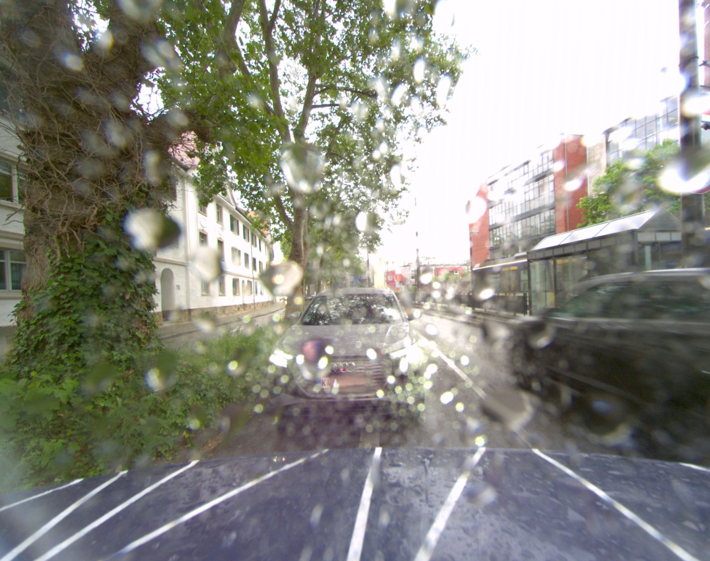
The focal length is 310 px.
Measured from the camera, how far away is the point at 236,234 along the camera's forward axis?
30.8 metres

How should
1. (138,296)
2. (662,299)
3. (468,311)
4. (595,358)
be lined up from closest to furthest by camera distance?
1. (662,299)
2. (595,358)
3. (138,296)
4. (468,311)

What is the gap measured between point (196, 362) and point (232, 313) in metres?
22.7

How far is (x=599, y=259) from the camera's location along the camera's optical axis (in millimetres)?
8077

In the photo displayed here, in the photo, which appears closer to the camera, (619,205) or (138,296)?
(138,296)

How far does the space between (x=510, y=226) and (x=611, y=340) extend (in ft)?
140

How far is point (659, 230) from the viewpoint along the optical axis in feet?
23.3

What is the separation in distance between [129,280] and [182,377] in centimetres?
126

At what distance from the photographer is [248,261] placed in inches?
1400

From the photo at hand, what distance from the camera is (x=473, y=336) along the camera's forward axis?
1015cm

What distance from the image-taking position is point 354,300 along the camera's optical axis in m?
5.03

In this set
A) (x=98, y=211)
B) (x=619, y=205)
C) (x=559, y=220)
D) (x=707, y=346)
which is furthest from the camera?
(x=559, y=220)

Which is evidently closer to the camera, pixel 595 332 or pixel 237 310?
pixel 595 332

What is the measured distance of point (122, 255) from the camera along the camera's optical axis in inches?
138

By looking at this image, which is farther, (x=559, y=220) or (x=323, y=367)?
(x=559, y=220)

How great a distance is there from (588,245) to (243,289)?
3104 cm

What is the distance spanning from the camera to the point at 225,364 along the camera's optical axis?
20.2 feet

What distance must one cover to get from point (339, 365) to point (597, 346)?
2.57 m

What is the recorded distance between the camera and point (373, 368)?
3078 mm

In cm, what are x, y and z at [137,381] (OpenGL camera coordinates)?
(-222, -105, -331)

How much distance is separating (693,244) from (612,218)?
26.0 metres

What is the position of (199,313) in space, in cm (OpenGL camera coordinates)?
(-1056, -232, -2191)

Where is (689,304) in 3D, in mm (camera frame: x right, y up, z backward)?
(2544, -179, -2116)
